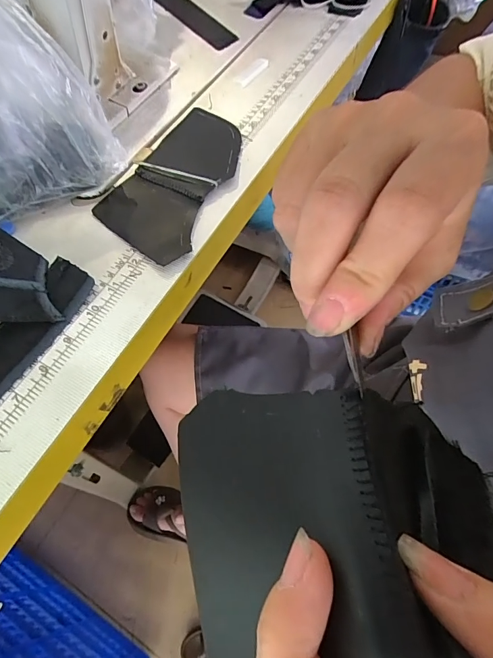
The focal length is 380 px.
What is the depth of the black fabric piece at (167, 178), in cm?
33.7
